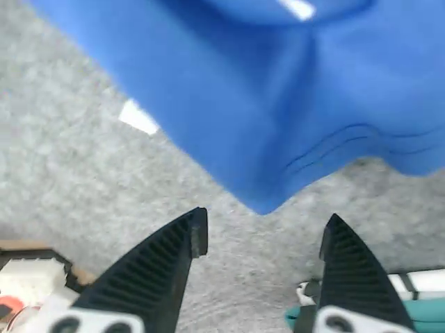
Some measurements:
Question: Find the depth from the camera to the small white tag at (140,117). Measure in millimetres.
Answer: 148 millimetres

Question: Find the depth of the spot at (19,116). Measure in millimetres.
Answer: 162 millimetres

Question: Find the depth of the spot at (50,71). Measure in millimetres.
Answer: 143 millimetres

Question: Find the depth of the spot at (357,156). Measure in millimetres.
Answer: 137 millimetres

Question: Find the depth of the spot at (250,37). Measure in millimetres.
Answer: 117 millimetres

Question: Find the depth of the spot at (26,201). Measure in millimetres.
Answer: 204 millimetres

